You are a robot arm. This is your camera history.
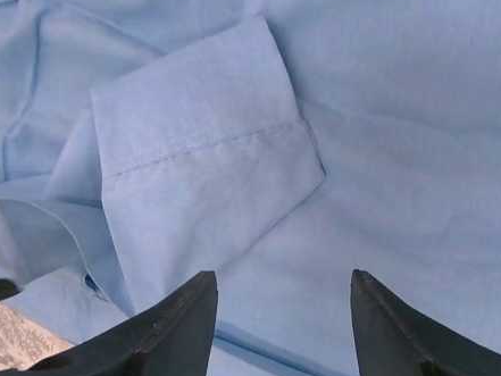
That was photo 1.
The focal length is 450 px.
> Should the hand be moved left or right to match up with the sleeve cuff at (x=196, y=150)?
left
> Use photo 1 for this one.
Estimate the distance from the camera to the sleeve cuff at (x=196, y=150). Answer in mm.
232
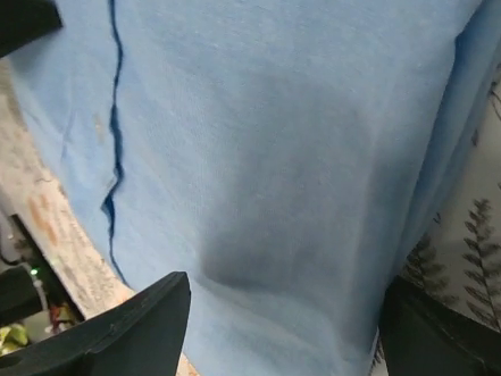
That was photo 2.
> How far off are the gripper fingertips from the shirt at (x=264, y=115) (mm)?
55
